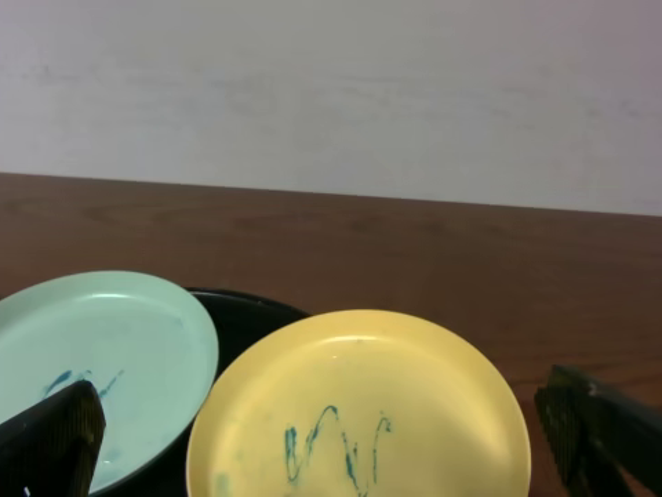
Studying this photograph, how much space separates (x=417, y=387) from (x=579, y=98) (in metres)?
0.439

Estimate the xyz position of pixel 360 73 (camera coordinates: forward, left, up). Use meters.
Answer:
(0.536, -0.035, 0.209)

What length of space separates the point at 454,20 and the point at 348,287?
0.327m

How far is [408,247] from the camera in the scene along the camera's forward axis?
494 millimetres

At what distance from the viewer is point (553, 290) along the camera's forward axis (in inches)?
17.18

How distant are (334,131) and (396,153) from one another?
85mm

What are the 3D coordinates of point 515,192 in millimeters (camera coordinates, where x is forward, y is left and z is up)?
(605, -244, 74)

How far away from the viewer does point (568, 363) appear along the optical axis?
35.2cm

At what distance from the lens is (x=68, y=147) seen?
60.9 cm

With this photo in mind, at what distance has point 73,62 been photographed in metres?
0.550

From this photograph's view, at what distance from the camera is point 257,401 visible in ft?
0.960

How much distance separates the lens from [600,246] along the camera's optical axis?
20.38 inches

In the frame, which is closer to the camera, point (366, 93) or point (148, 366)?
point (148, 366)

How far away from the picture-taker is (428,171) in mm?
594

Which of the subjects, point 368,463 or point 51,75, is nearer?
point 368,463

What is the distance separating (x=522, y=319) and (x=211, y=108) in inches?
17.14

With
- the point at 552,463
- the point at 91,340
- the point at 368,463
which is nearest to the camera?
the point at 552,463

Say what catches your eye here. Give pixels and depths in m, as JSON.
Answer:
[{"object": "pale wall", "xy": [313, 83], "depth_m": 0.545}, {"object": "glossy black tray", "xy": [239, 307], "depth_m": 0.370}, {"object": "yellow plate", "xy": [363, 401], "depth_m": 0.292}, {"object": "pale mint plate", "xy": [65, 361], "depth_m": 0.306}]
